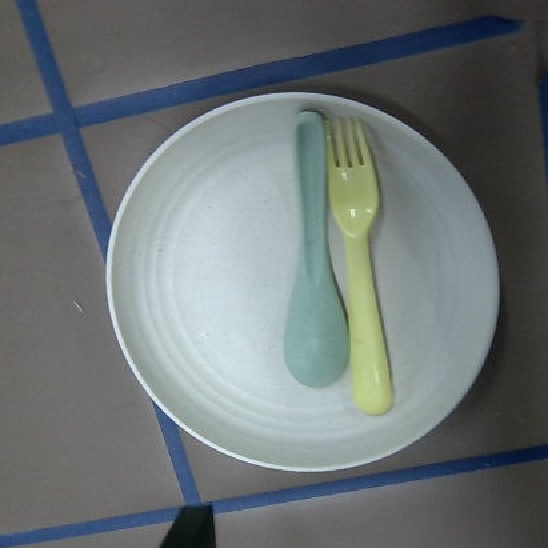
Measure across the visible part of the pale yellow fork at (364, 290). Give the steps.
True size ≈ 15.9 cm
Endpoints: (345, 119), (378, 413)
Size in the image = √((378 − 345)² + (413 − 119)²) = 296 px
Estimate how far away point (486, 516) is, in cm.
38.0
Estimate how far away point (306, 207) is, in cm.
31.6
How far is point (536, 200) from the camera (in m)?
0.318
